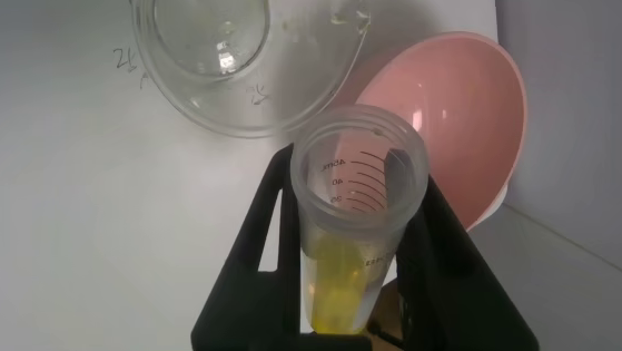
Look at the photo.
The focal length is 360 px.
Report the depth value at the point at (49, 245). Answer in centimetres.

22.7

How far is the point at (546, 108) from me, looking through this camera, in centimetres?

29.7

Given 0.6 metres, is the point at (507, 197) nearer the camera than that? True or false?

True

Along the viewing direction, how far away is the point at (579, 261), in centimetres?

34.8

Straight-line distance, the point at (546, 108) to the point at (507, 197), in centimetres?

13.4

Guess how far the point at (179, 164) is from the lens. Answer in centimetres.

23.9

